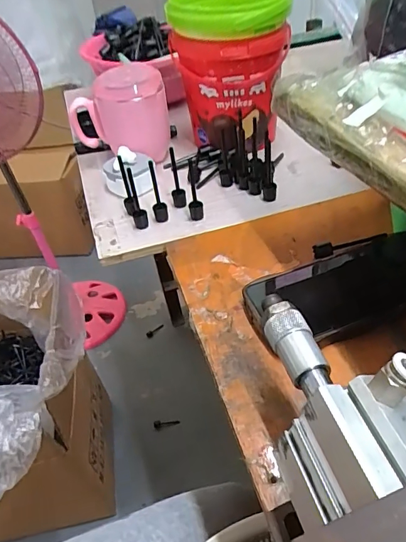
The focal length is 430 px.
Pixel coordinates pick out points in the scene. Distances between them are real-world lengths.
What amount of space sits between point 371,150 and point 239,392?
174mm

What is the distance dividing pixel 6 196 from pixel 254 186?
114.5 centimetres

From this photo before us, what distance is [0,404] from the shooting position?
0.591m

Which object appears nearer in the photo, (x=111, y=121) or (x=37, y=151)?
(x=111, y=121)

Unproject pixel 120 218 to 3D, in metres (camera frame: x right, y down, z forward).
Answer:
(-0.087, -0.053, 0.477)

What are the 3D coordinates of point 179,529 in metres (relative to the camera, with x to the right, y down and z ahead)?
(-0.024, 0.266, 0.420)

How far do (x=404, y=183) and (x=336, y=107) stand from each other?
0.089 metres

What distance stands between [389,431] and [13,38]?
0.938 metres

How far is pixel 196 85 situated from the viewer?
0.510 m

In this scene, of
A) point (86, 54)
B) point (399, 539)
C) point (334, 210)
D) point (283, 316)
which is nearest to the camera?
point (399, 539)

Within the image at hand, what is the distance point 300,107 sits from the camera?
31.5 cm

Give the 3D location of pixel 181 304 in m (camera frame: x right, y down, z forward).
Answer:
(-0.064, 0.106, 1.300)

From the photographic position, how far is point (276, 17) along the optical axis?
1.534 feet

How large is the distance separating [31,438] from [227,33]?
0.556 meters

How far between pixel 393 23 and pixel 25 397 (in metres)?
0.616

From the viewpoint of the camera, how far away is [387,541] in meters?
0.127

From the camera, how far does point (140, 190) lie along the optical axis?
0.516 meters

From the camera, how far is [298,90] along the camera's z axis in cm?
32.4

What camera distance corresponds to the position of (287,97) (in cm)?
33.3

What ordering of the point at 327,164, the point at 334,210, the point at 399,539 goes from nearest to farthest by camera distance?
1. the point at 399,539
2. the point at 334,210
3. the point at 327,164

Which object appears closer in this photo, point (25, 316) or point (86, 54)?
point (86, 54)

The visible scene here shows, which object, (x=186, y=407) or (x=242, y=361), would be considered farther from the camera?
(x=186, y=407)

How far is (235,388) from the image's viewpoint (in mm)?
295
